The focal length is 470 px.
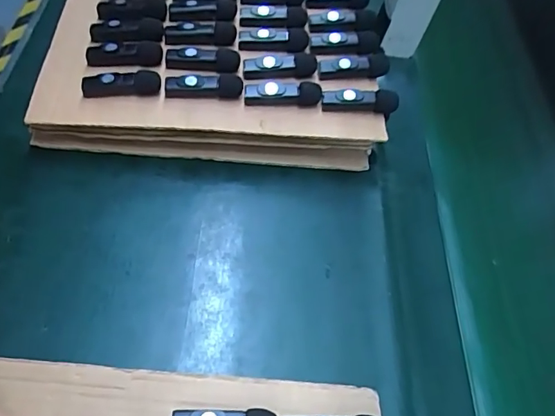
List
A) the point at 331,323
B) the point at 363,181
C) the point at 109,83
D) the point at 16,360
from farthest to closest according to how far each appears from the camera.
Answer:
the point at 363,181 → the point at 109,83 → the point at 331,323 → the point at 16,360

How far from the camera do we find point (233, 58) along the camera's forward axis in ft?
1.378

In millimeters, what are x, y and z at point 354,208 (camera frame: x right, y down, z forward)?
(65, 0, 410)

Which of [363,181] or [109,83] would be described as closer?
[109,83]

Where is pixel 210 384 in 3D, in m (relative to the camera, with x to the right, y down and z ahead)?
(-0.044, 0.116, 0.309)

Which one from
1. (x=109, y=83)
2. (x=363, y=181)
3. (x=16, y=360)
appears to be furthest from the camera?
(x=363, y=181)

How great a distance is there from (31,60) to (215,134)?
21.2cm

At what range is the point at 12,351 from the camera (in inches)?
11.99

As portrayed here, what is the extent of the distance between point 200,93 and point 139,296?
0.570ft

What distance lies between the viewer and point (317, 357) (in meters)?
0.331

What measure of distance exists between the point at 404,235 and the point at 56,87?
0.321 meters

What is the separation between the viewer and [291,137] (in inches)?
15.80

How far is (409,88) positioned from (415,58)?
42 millimetres

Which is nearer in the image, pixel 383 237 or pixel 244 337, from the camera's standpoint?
pixel 244 337

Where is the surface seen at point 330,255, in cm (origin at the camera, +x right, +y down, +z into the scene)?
(4.2, 3.8, 38.1)

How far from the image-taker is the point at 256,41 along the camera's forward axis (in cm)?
43.7

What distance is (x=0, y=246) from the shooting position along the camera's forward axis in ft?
1.137

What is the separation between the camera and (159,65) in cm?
41.3

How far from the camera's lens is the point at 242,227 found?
15.21 inches

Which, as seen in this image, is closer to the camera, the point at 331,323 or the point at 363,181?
the point at 331,323

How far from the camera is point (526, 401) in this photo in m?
0.353

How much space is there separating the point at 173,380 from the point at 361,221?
0.649 feet

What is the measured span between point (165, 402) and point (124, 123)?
217 mm
